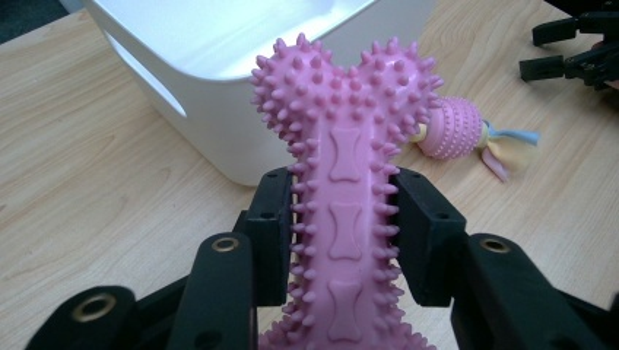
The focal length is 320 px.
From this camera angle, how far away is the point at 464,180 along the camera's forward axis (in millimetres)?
302

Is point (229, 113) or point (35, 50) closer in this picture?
point (229, 113)

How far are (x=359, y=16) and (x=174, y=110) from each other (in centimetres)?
13.5

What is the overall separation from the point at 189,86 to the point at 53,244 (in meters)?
0.20

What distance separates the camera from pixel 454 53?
0.37m

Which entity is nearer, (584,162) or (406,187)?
(406,187)

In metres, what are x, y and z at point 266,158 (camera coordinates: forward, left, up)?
(0.233, 0.032, 0.013)

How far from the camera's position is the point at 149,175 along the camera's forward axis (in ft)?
0.92

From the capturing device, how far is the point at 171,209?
269 mm

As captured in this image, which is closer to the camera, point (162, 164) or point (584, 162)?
point (162, 164)

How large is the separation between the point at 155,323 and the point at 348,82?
72mm

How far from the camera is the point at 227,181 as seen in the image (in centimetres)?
28.4

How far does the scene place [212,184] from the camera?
0.28 m

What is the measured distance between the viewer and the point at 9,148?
281 millimetres

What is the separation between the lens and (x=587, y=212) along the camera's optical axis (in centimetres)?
29.5

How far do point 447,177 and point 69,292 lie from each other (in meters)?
0.33

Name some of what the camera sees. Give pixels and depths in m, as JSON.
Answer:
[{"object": "bin", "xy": [219, 44], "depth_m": 0.336}, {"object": "pink spiked bone", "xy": [343, 146], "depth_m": 0.082}]

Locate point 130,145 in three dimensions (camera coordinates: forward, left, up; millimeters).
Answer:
(291, 165, 28)
